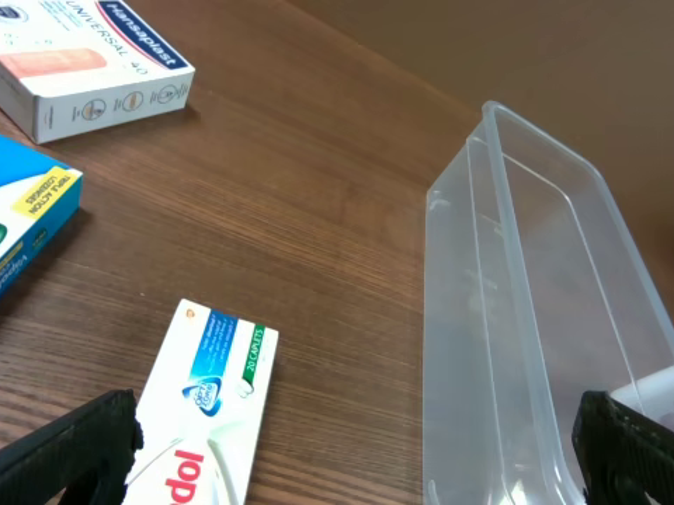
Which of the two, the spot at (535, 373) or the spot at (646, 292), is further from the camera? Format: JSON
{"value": "spot at (646, 292)"}
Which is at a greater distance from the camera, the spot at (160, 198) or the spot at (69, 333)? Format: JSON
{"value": "spot at (160, 198)"}
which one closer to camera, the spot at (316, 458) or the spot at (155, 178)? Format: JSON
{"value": "spot at (316, 458)"}
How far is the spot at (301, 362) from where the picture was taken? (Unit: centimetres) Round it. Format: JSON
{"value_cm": 26}
